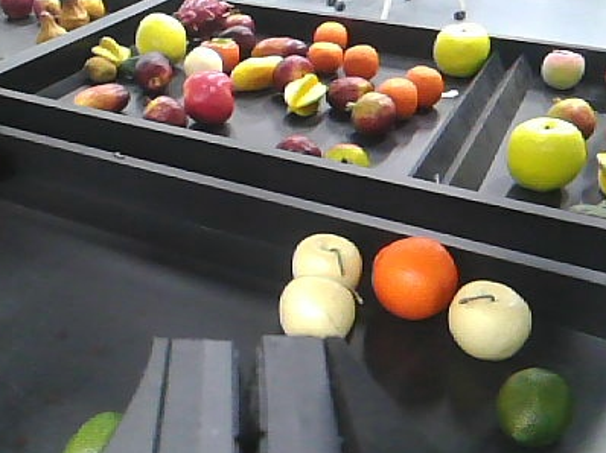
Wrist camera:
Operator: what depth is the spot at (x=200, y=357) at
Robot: about 4.3 in
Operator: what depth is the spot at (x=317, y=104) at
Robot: about 53.4 in
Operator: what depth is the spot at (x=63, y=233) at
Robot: about 39.7 in
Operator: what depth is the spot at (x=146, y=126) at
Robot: about 44.9 in
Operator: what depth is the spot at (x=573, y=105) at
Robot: about 49.7 in
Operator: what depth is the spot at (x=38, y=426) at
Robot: about 28.2 in
